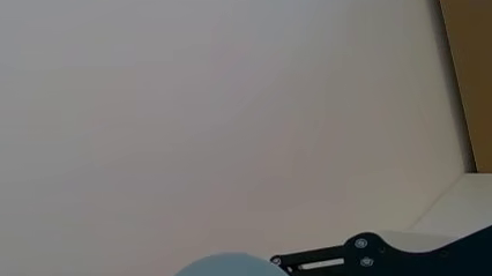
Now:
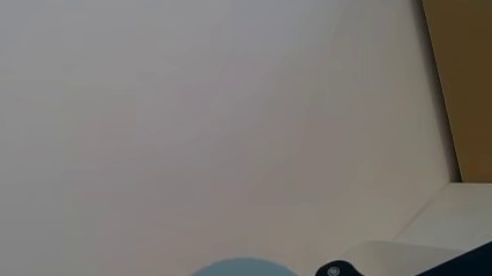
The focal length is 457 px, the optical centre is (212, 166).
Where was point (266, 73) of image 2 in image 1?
[277, 65]
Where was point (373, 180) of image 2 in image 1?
[386, 173]
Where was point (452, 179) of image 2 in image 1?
[467, 170]
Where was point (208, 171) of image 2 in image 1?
[219, 165]
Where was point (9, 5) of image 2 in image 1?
[19, 0]
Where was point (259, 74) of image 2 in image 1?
[270, 66]
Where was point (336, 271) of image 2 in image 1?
moved
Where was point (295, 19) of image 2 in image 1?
[305, 10]
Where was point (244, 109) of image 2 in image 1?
[255, 102]
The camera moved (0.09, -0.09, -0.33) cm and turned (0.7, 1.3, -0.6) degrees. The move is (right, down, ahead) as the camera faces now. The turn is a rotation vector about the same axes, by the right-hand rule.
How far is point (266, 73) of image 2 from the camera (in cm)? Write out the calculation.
In image 1: (277, 65)
Lens distortion: small
Without the rotation = (277, 65) rotated by (-0.7, -1.3, 0.6) degrees = (267, 72)
Shift in x = 267 − 266 = 1 px, too small to triangulate
Depth by eye ≈ 59.4 cm
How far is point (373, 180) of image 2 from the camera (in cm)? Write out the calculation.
In image 1: (386, 173)
Lens distortion: small
Without the rotation = (386, 173) rotated by (-0.7, -1.3, 0.6) degrees = (374, 180)
Shift in x = 374 − 373 = 1 px, too small to triangulate
Depth by eye ≈ 73.2 cm
